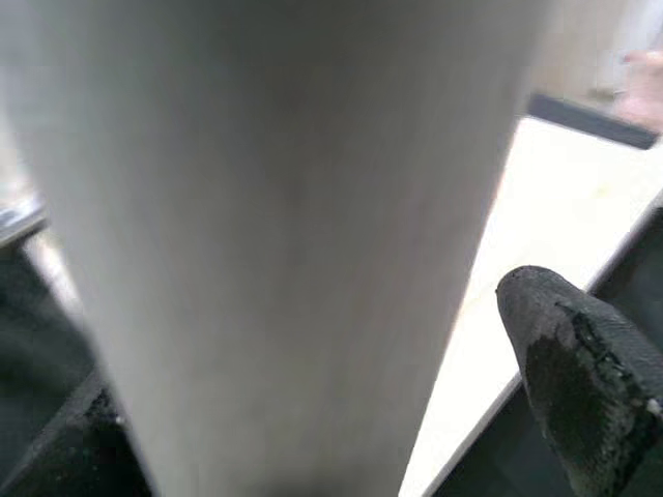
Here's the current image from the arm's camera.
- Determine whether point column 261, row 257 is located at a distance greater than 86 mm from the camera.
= no
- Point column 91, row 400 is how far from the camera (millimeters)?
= 66
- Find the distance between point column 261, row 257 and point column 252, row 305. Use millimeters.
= 7
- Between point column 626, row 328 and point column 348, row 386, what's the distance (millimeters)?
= 47
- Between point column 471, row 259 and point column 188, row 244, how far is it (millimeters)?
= 40
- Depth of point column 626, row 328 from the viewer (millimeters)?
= 68
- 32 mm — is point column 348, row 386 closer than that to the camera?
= no
